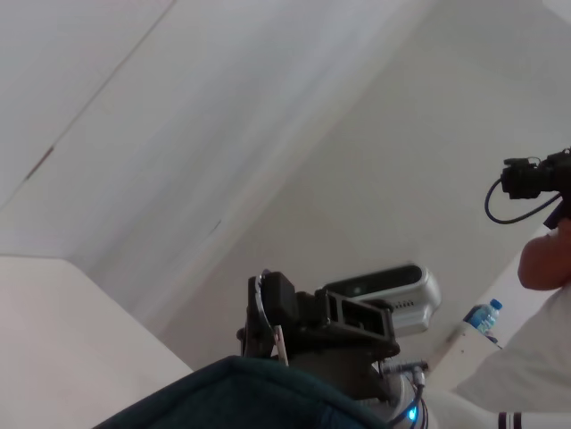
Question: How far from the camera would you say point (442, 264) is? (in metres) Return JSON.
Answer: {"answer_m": 1.65}

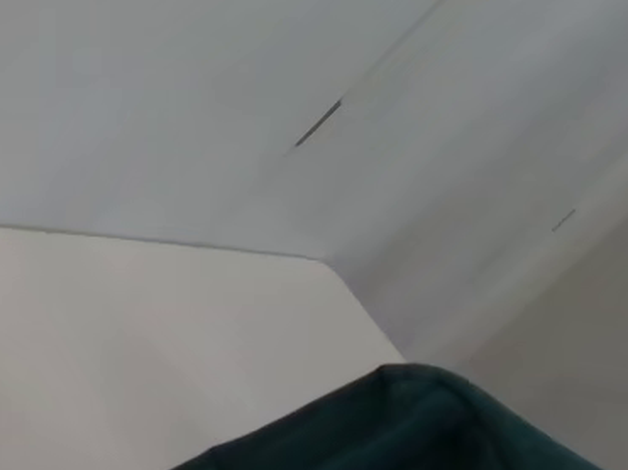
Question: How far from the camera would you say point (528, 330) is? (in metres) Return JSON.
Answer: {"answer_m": 1.71}

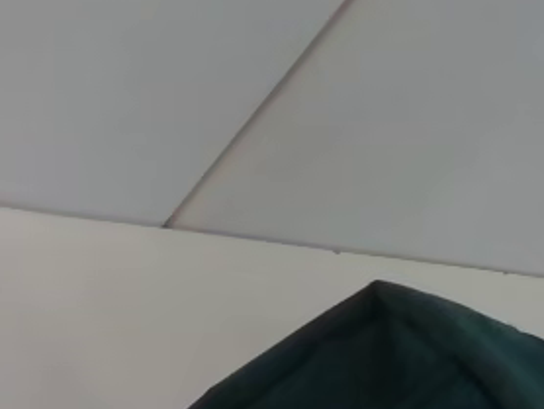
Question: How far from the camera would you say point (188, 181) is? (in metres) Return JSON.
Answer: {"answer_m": 0.48}

